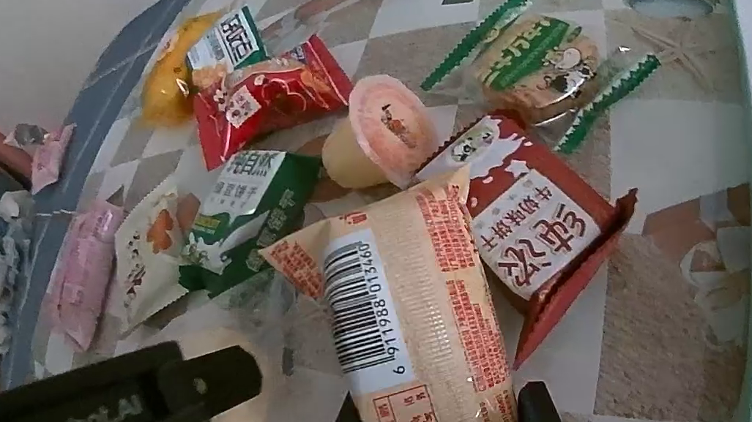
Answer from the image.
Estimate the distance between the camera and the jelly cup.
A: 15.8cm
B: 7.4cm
A
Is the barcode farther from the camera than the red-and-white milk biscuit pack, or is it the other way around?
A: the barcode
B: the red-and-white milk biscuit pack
B
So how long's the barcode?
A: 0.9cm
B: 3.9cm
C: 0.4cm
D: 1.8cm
B
